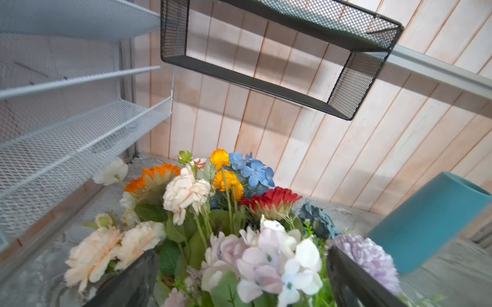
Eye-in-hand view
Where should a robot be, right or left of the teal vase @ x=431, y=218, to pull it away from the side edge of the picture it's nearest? left
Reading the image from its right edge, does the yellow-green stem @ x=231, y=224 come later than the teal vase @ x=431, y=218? yes
